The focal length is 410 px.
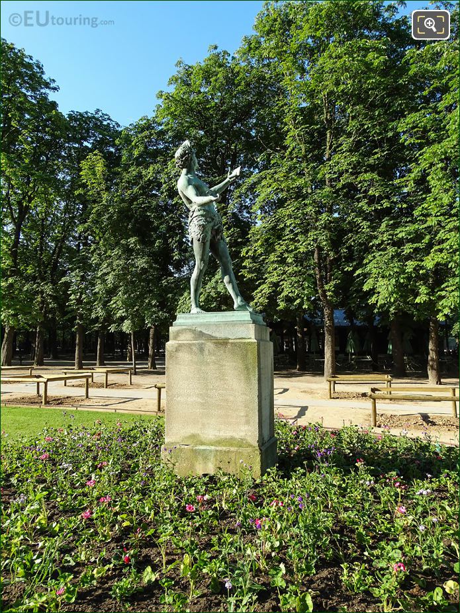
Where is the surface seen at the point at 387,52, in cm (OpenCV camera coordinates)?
(641, -1034, 1650)

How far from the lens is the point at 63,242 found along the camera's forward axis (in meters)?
25.3

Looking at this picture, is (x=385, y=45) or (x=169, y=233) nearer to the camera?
(x=385, y=45)

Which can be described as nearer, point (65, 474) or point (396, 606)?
point (396, 606)

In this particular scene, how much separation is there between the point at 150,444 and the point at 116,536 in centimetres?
232

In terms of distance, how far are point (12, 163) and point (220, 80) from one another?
1083 cm

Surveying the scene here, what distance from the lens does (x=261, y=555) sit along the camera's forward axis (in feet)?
9.74

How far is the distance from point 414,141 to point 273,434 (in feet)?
39.9

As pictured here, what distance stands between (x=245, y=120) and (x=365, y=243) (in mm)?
9022

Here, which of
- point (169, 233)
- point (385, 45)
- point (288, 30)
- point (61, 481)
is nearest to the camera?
point (61, 481)

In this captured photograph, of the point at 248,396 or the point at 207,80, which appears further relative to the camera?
the point at 207,80

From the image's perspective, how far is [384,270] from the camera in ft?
44.7

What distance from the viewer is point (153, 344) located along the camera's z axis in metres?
22.7

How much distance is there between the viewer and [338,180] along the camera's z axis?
16.4m

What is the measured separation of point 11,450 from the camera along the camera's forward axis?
5.46 meters

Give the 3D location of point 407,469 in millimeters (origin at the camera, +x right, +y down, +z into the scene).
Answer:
(2114, 1948, 4832)

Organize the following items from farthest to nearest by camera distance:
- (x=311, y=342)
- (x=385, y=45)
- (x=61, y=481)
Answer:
(x=311, y=342)
(x=385, y=45)
(x=61, y=481)

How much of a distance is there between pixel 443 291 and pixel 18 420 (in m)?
11.9

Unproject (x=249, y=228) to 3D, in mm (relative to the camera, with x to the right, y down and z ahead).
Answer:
(916, -3725, 19344)

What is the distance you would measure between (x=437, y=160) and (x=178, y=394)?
40.2ft

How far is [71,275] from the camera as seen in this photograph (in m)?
21.3

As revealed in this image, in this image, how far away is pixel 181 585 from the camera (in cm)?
279

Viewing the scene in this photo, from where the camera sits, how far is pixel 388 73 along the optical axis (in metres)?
15.5
